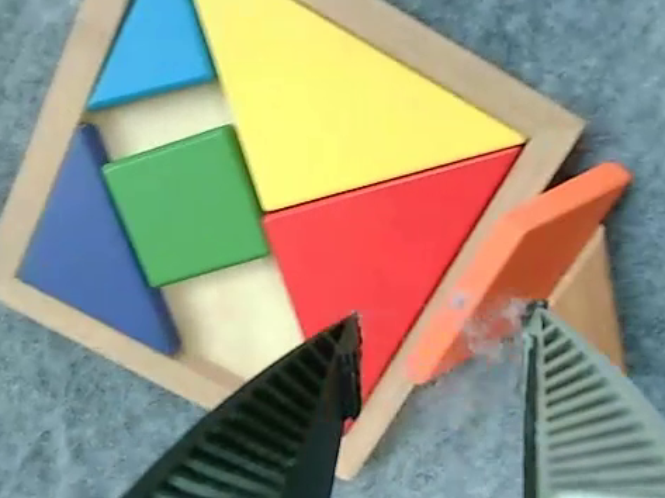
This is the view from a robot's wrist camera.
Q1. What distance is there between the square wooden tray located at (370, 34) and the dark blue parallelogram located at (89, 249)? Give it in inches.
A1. Roughly 3.7 in

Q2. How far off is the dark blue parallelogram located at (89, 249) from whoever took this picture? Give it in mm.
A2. Roughly 171 mm

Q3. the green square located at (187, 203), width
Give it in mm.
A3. Roughly 36 mm

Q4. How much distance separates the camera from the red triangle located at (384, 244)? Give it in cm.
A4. Roughly 16.5 cm

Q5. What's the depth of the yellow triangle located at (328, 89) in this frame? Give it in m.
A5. Roughly 0.154 m

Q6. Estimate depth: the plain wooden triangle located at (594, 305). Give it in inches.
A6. Roughly 6.5 in

